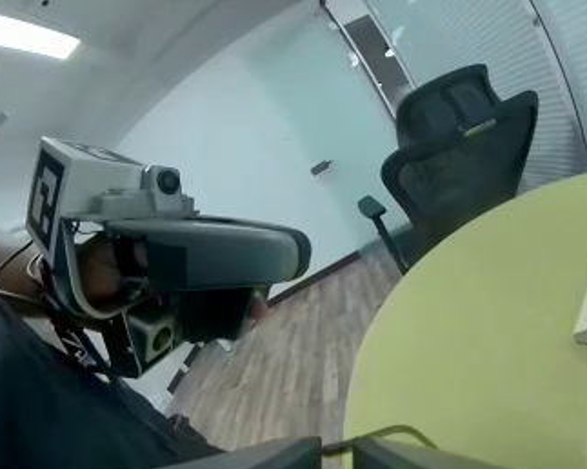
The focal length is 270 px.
- what is distance of pixel (402,360) to the camera
Tell me briefly.
- 28.5 cm or so.
- closer one? pixel (335,369) / pixel (524,446)
Answer in a sentence.
- Pixel (524,446) is closer.
- Of the two, pixel (451,311) and pixel (444,399), which one is farther back? Answer in a sentence.
- Pixel (451,311) is the more distant one.
- What's the depth to pixel (409,384)? Tell me briefly.
- 24.7 cm, roughly.
